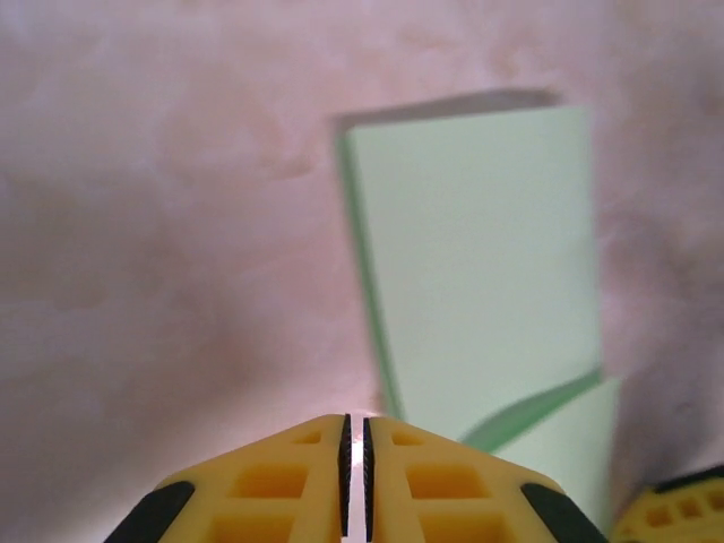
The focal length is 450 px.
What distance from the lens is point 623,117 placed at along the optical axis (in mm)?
183

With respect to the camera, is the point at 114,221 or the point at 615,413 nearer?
the point at 114,221

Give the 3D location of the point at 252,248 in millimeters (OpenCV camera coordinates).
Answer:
(-25, -7, 108)

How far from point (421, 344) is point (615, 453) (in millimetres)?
120

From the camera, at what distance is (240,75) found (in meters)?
0.105

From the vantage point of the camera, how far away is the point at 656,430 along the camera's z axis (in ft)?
0.670

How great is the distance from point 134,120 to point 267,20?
4.1cm

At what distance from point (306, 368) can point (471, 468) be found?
0.185 ft

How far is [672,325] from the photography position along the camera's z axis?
208mm

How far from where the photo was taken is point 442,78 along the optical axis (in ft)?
0.445

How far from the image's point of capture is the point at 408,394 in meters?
0.133

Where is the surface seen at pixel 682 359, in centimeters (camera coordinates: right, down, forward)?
(16.0, 4.1, 21.4)

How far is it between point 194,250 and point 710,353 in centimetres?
25.9

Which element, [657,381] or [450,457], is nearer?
[450,457]

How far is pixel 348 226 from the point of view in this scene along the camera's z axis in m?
0.121

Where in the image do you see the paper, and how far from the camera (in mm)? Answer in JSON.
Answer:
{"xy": [475, 260], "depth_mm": 144}

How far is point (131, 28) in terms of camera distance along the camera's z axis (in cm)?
9.4

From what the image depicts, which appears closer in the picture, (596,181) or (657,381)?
(596,181)
